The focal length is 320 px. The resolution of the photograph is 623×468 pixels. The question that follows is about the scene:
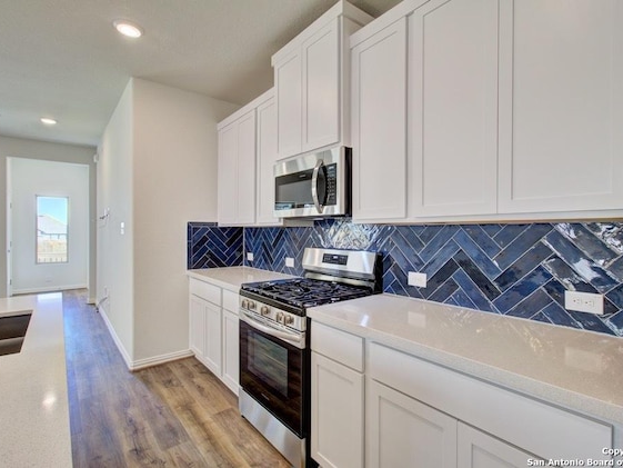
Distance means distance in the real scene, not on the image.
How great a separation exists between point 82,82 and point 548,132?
388cm

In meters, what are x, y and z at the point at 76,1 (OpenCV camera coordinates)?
(-1.44, -1.43, 2.02)

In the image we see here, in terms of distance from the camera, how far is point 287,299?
1.84m

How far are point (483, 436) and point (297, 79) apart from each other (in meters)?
2.18

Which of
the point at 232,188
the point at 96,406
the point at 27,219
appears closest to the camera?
the point at 96,406

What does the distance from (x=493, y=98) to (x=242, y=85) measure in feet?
8.38

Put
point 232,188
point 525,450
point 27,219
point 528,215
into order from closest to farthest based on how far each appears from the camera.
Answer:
1. point 525,450
2. point 528,215
3. point 232,188
4. point 27,219

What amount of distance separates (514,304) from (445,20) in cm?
135

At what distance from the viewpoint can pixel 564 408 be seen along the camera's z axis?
0.86 m

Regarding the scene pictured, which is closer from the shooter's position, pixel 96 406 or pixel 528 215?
pixel 528 215

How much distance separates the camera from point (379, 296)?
200 centimetres

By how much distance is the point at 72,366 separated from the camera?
321 centimetres

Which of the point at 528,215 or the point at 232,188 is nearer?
the point at 528,215

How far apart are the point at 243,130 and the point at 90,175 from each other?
13.8ft

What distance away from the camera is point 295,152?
2235 mm

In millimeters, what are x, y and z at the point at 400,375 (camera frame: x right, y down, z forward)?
(357, 565, 1278)

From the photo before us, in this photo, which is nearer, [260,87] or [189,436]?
[189,436]

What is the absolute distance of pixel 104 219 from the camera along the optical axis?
15.2 ft

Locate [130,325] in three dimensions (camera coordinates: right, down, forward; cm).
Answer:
(-174, 88, 315)

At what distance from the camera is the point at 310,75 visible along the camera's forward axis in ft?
6.86

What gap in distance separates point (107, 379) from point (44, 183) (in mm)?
5662

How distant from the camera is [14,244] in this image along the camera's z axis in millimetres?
6454

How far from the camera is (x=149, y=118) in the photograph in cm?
315
